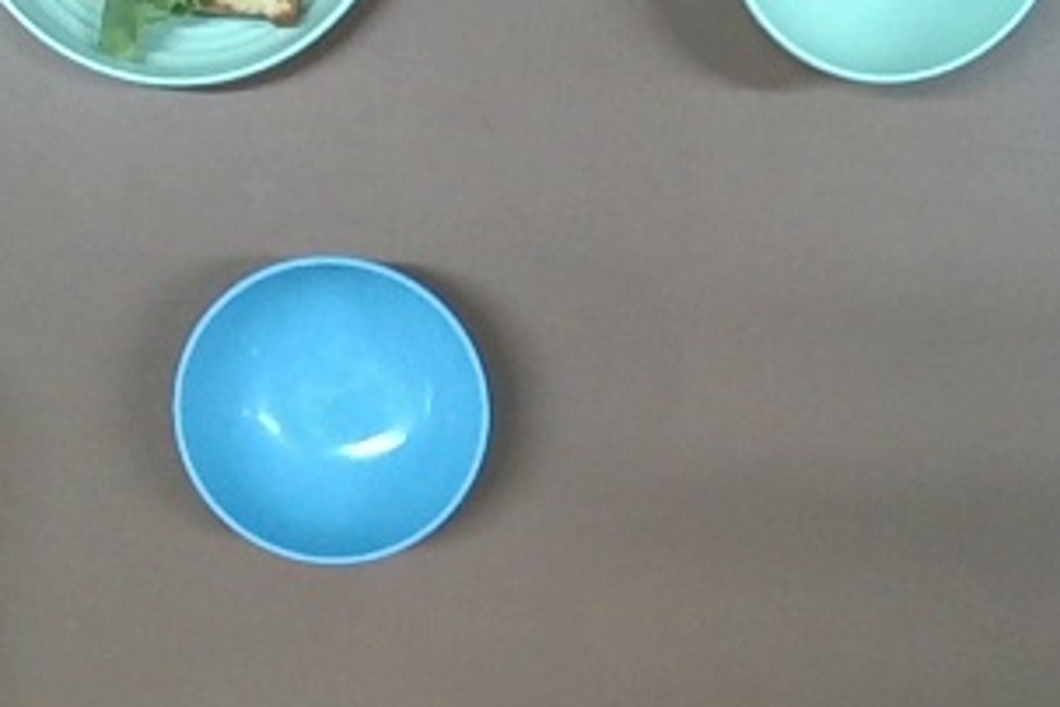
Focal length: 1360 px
For horizontal centring in the photo, must the blue bowl at pixel column 330, row 379 travel left or right?
Answer: right
Based on the image, is the blue bowl at pixel column 330, row 379 less than 30 cm across?
Answer: yep
